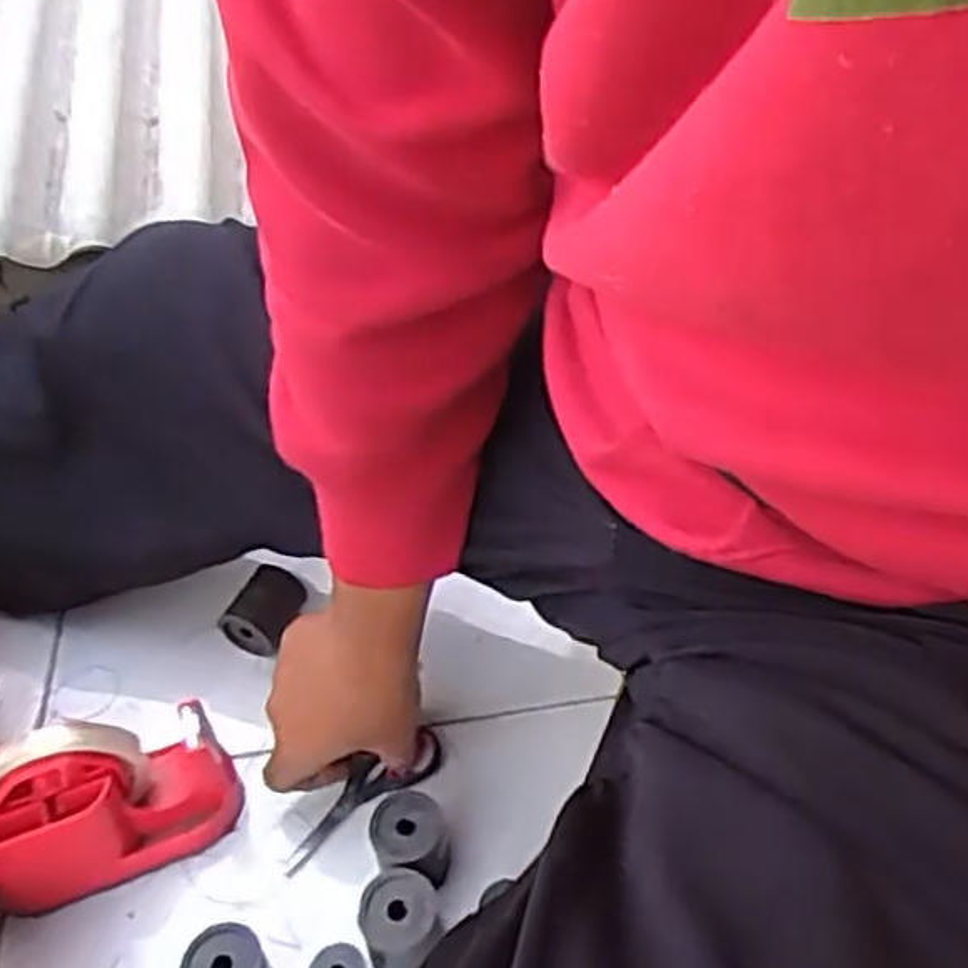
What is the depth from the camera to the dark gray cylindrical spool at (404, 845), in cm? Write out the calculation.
Edges: (392, 793), (438, 889)
Real span across the view ≈ 6.4 cm
Apparent span = √((438 - 392)² + (889 - 793)²) = 106 px
Focal length ≈ 1070 px
Distance = focal length · real span / apparent span = 1070 · 6.4 / 106 = 64.6 cm
